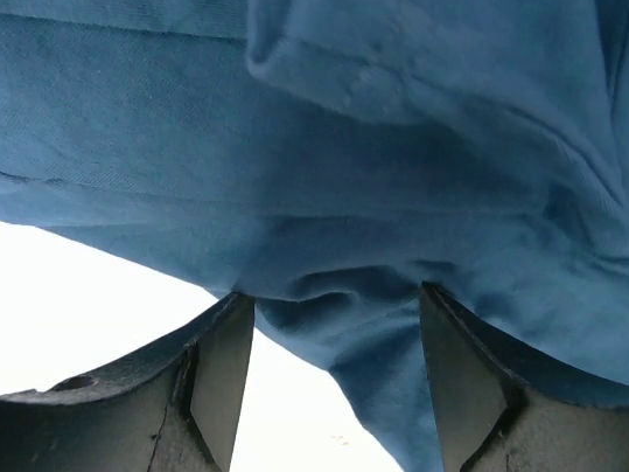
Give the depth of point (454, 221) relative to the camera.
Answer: From the viewpoint of this photo, point (454, 221) is 12.3 cm away.
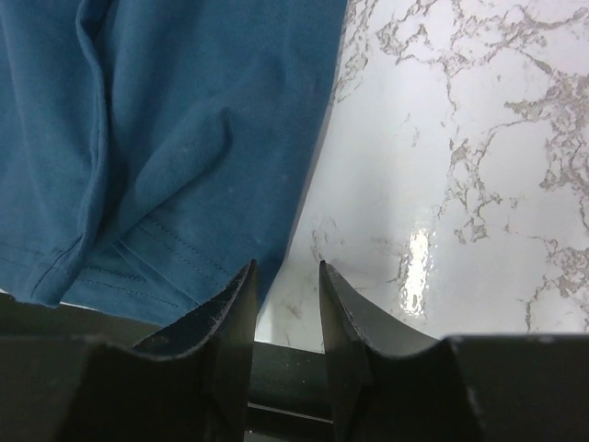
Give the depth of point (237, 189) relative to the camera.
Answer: From the viewpoint of this photo, point (237, 189) is 15.6 cm away.
